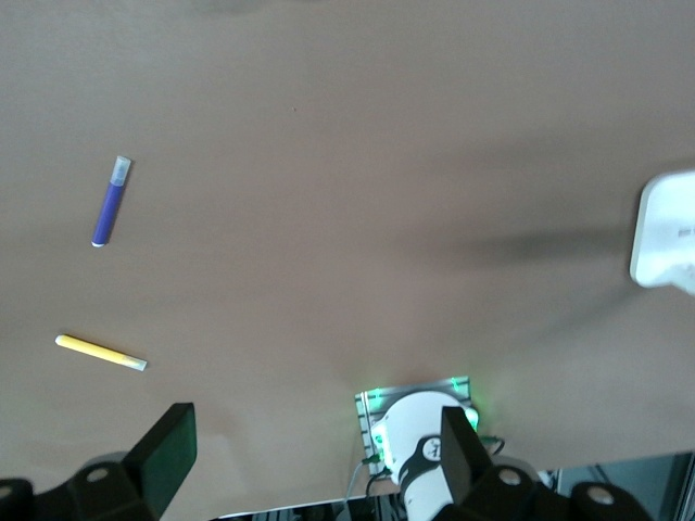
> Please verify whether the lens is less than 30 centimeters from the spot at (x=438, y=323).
No
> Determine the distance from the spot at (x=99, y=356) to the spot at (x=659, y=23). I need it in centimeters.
Around 87.9 centimeters
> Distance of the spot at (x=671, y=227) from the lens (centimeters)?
Around 58.7 centimeters
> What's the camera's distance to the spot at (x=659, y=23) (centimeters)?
Around 49.0 centimeters
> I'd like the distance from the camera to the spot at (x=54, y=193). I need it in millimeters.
Around 544 millimeters
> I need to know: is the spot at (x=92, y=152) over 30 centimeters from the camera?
Yes
